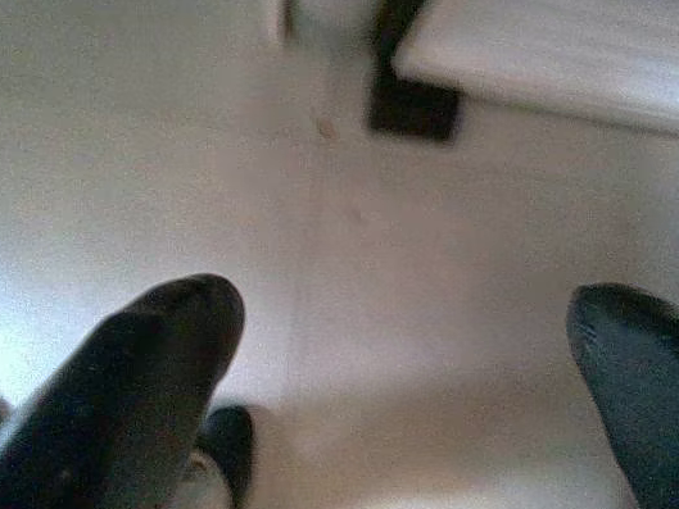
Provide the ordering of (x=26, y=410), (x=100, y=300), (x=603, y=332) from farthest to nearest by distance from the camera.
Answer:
(x=100, y=300) → (x=603, y=332) → (x=26, y=410)

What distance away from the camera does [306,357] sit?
23.21 inches

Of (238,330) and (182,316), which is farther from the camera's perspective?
(238,330)

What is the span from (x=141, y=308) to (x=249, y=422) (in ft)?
1.749

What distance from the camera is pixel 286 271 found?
58.6cm

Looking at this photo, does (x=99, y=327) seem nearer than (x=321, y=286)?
Yes

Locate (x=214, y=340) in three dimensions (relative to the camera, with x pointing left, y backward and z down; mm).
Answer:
(22, -91, 15)

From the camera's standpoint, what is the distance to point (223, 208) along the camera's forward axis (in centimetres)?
57.7

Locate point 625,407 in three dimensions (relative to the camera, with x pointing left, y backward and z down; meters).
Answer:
(-0.046, -0.080, 0.024)

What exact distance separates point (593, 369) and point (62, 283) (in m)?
0.574

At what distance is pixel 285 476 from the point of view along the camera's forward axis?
58.1 centimetres

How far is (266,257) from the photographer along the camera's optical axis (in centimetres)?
58.3

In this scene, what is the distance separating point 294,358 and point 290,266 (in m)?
0.105

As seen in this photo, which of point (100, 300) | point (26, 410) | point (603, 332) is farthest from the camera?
point (100, 300)

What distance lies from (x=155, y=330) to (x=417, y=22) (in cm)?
51.1

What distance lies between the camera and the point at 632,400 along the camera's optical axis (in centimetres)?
7.8

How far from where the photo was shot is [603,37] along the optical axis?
0.499 metres

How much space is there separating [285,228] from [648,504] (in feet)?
1.724

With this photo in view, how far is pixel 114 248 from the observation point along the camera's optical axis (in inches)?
22.12

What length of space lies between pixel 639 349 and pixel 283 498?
1.891 feet

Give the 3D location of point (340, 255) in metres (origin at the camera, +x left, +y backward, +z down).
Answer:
(-0.002, -0.592, 0.002)

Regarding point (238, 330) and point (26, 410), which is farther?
point (238, 330)

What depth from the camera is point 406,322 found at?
0.600m
